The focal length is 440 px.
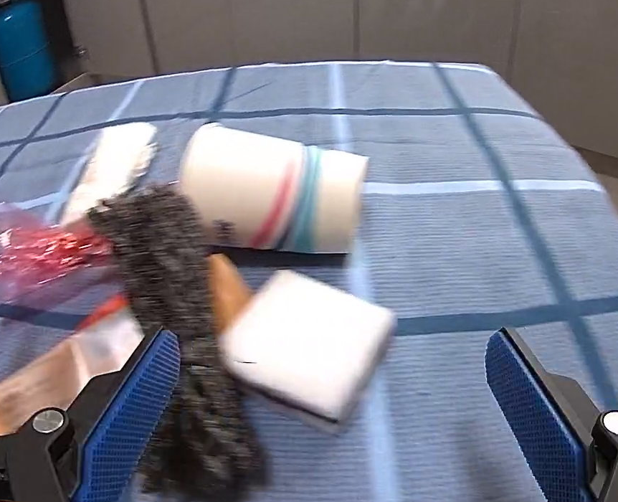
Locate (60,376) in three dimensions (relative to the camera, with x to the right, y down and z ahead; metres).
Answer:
(-0.100, 0.052, 0.153)

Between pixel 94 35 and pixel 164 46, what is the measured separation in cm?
40.7

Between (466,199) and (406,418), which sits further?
(466,199)

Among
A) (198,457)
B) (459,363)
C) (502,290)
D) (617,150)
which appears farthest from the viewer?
(617,150)

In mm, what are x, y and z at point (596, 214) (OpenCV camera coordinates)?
(185, -21, 243)

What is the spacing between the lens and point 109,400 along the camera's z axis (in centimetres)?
8.1

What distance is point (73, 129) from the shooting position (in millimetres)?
371

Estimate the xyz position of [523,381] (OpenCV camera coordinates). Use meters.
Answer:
(0.048, 0.031, 0.090)

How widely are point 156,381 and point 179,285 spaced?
0.188 ft

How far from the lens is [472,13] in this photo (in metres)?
0.923

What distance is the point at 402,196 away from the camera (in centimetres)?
26.9

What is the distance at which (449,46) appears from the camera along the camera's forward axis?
101.4 cm

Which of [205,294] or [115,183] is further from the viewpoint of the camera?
[115,183]

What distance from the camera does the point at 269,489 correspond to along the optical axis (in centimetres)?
15.1

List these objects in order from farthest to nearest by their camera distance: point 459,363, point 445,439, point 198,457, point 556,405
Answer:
point 459,363, point 445,439, point 198,457, point 556,405

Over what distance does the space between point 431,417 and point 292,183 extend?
0.122 meters

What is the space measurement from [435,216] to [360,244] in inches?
1.99

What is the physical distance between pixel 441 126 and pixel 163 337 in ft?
0.940

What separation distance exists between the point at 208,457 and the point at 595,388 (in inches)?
6.42

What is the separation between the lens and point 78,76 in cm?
169.2

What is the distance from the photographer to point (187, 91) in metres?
0.395

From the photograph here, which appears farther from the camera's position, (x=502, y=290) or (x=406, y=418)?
(x=502, y=290)

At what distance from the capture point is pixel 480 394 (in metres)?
0.173
